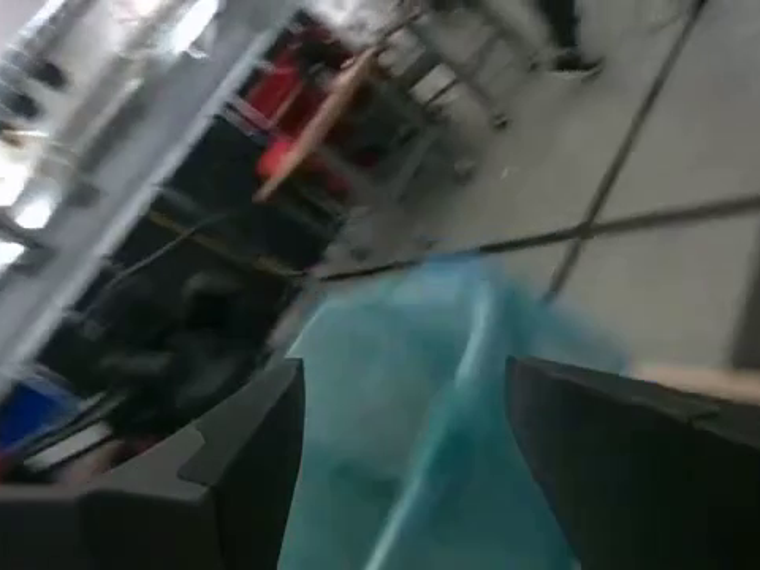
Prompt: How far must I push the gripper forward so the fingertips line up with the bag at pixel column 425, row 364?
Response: 17.7 centimetres.

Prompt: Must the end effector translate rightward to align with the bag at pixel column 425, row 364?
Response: Yes.

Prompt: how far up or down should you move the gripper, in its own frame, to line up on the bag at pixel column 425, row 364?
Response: 9.6 centimetres down.

